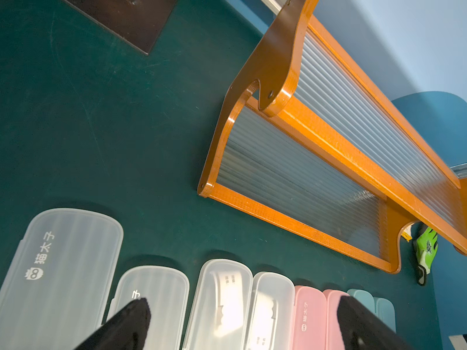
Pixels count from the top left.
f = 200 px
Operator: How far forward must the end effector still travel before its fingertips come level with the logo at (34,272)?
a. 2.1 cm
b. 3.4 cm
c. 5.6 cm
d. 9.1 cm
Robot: c
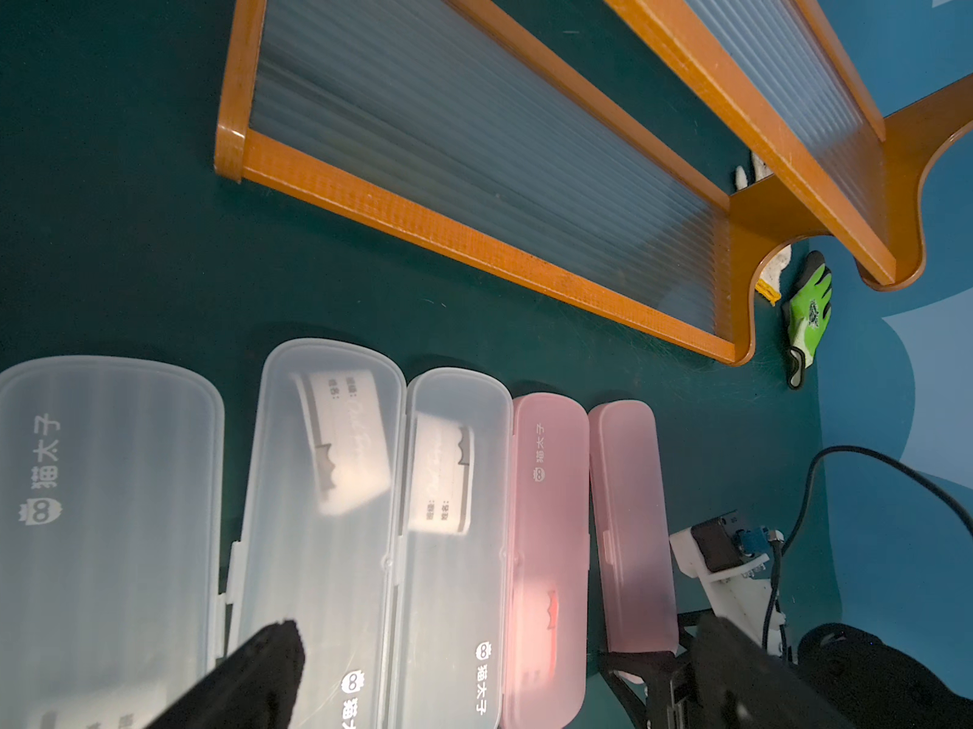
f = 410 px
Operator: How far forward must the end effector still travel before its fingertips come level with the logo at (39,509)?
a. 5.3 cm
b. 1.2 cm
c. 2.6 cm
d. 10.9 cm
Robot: a
